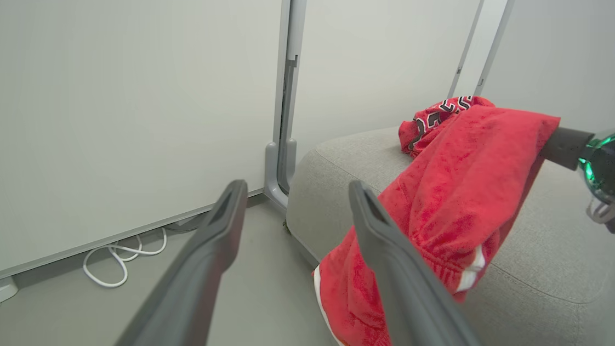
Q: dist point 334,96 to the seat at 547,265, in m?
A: 0.722 m
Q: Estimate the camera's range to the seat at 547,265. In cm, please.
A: I'd estimate 31.7 cm.
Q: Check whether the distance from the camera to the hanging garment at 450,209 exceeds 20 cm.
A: No
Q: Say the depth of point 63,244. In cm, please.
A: It's roughly 56.7 cm from the lens.
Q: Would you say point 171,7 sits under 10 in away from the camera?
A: No
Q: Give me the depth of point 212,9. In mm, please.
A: Somewhere near 559 mm.
